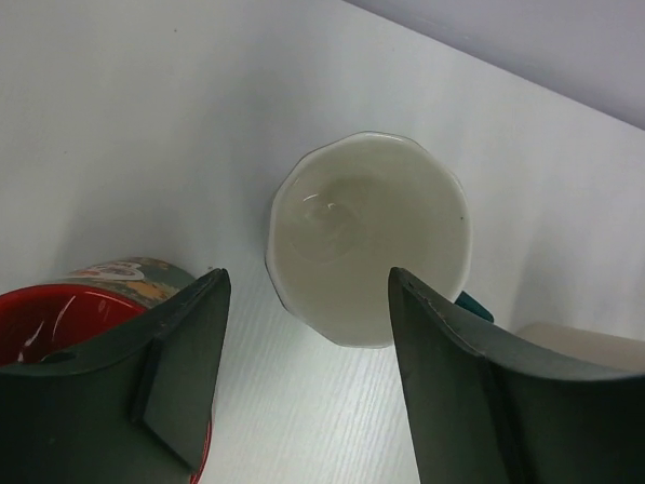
Along the line the hand is pointing, how far ahead of the fingertips does the beige cup near column 334, row 234 lie?
Answer: Around 3.3 in.
Exercise: find the lateral displacement from the fingertips to the beige cup near column 334, row 234.
Answer: Right 0.7 in.
